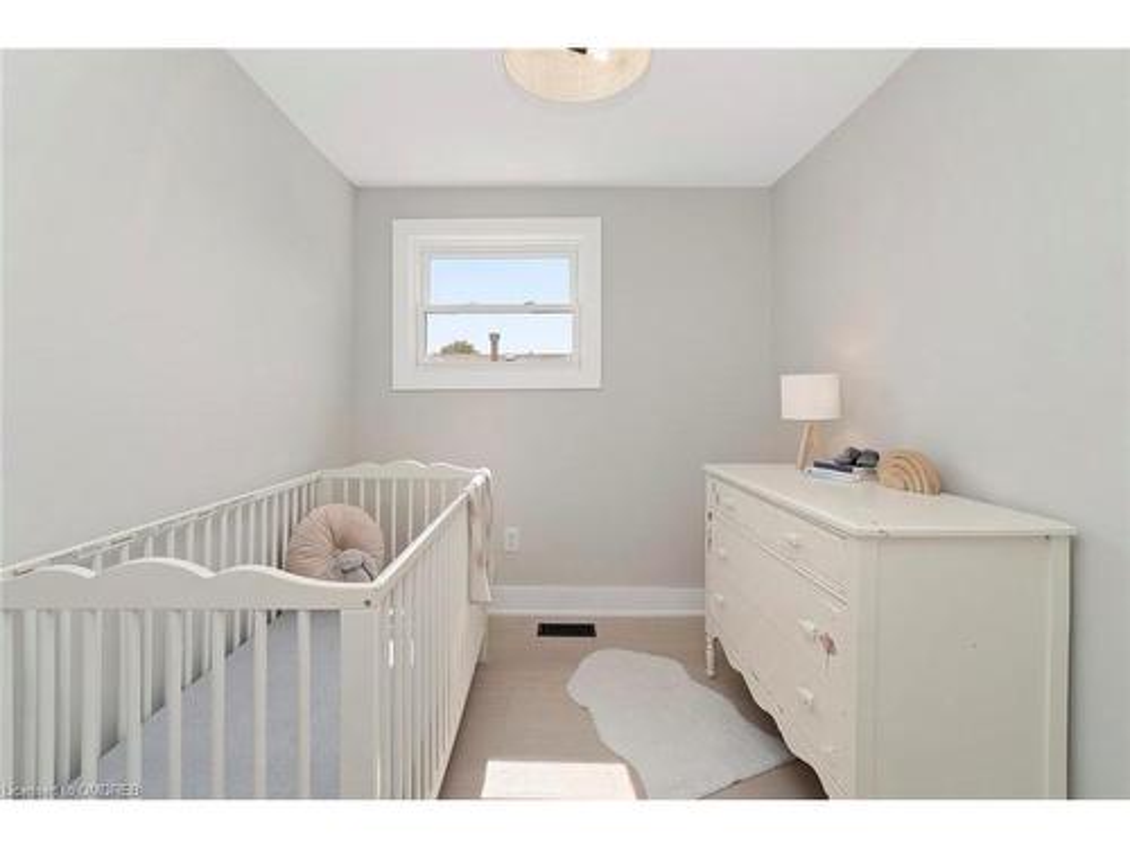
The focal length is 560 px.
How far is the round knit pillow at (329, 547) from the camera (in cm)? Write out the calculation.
Endpoints: (287, 543), (385, 543)
True size ≈ 36.0 cm
Apparent size = 385 - 287 = 98 px
Distance = focal length × true size / apparent size = 560 × 36.0 / 98 = 205.7 cm
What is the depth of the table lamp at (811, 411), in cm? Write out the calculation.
Endpoints: (802, 373), (804, 469)
True size ≈ 35.8 cm
Apparent size = √((804 - 802)² + (469 - 373)²) = 96 px
Distance = focal length × true size / apparent size = 560 × 35.8 / 96 = 208.8 cm
